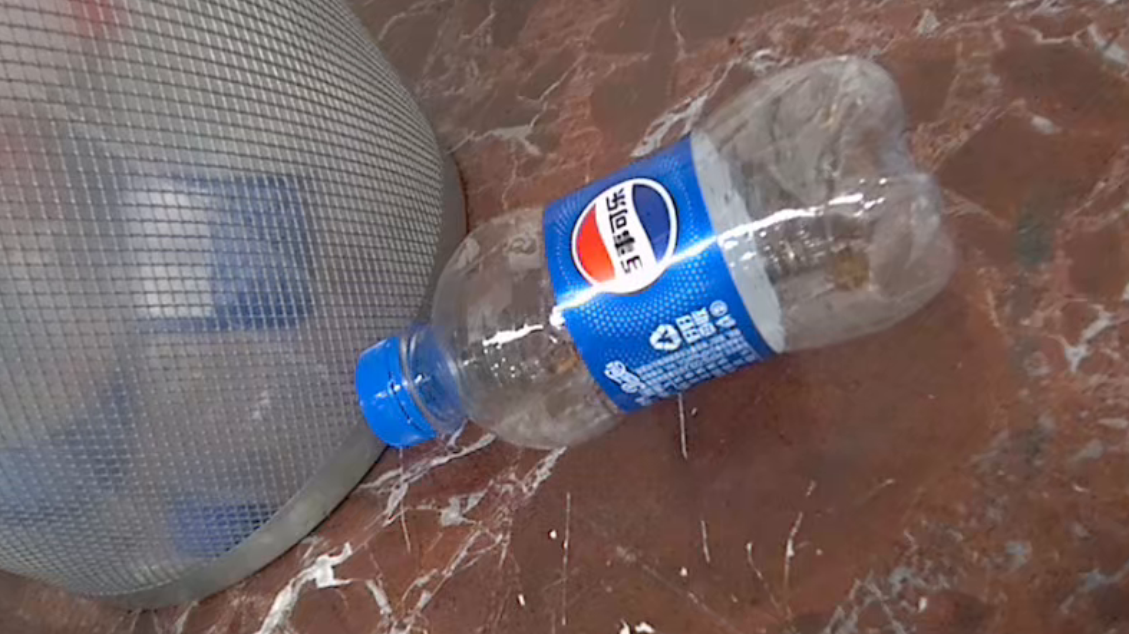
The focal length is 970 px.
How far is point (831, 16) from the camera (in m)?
0.308
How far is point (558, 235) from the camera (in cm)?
23.9
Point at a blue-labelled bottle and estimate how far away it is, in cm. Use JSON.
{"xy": [758, 244], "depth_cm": 21.5}
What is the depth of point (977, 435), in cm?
22.4
